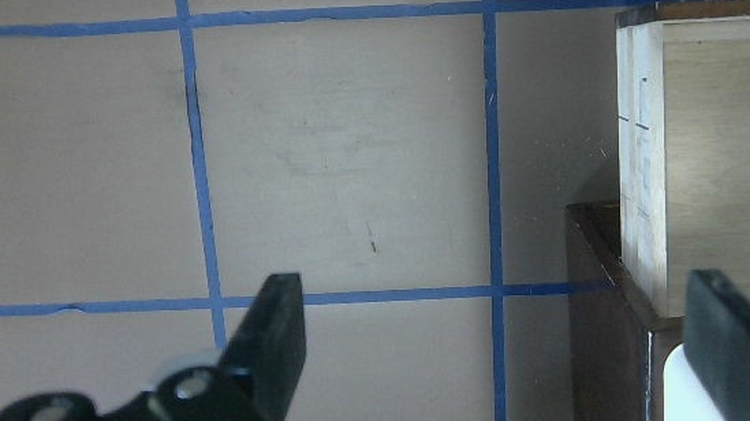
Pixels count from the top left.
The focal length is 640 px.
fingertips—the drawer at <738, 152> distance? Roughly is fine. Write numbers in words.
=> Two hundred eighty-four millimetres
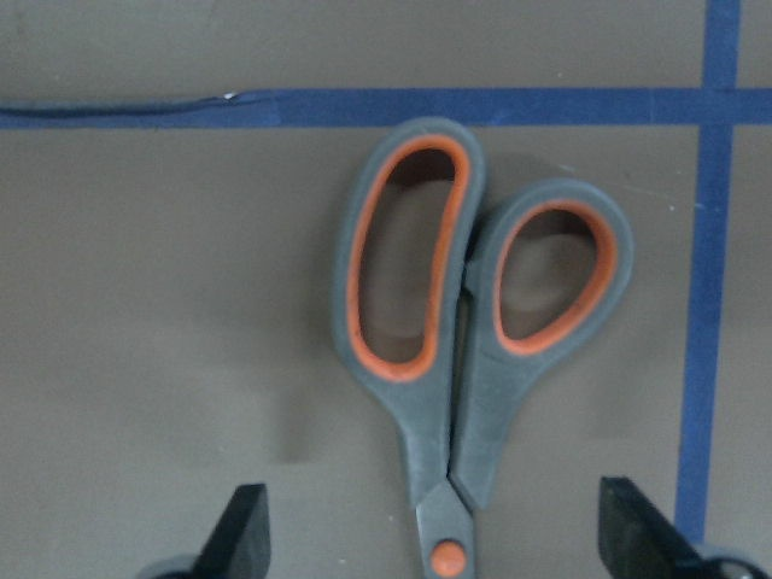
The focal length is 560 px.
fingertips—the scissors at <445, 362> distance? Roughly is fine. Write numbers in words.
=> Forty-two millimetres
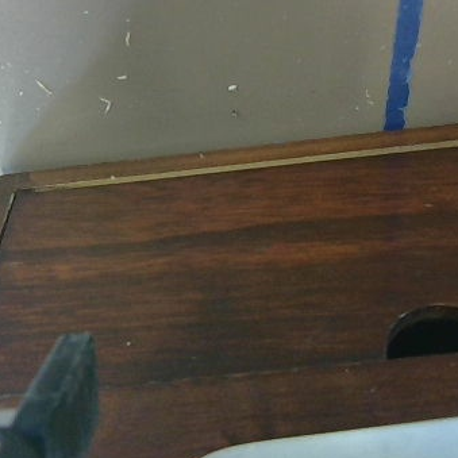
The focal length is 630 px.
fingertips—the drawer at <242, 265> distance? Roughly is fine. Write numbers in words.
=> Seventy-five millimetres
